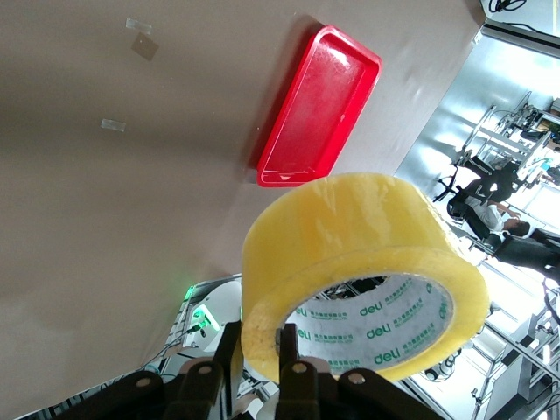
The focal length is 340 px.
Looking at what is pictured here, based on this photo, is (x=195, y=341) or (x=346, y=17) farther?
(x=195, y=341)

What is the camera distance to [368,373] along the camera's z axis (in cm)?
11.1

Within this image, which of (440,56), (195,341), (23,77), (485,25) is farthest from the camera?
(485,25)

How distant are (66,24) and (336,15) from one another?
46.9 centimetres

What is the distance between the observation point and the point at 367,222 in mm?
127

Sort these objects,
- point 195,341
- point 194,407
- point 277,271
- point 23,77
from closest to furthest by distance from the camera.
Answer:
point 194,407
point 277,271
point 23,77
point 195,341

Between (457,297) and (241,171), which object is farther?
(241,171)

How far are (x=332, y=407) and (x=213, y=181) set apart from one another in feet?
1.971

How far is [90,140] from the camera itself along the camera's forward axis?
0.460 meters

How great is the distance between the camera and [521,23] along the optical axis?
3.530ft

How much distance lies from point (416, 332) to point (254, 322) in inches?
3.55

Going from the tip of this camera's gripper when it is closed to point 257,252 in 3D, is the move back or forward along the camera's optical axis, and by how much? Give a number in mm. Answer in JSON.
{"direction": "back", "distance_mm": 18}

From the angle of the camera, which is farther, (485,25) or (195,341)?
(485,25)

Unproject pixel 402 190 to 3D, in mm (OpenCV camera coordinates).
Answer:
(52, -10, 146)

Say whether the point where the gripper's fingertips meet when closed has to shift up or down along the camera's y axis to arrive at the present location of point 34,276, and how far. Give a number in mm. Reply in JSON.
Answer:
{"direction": "down", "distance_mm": 34}

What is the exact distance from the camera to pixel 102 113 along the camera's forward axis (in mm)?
451

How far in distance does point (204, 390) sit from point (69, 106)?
1.440 feet

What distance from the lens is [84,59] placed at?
0.401 m

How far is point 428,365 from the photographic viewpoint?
17.3 cm

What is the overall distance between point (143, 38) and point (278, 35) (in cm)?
23.9

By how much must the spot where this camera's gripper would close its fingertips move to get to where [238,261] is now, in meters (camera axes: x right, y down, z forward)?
(-0.110, 0.066, 0.754)

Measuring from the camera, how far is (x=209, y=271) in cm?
85.1

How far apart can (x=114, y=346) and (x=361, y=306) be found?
2.418 feet

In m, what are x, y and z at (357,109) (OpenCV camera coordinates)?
(0.190, -0.264, 0.860)

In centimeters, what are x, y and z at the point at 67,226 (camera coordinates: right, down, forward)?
(-32.6, 1.9, 51.0)

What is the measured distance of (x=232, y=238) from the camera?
0.836 meters

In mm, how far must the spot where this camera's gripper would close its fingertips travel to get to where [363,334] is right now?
65
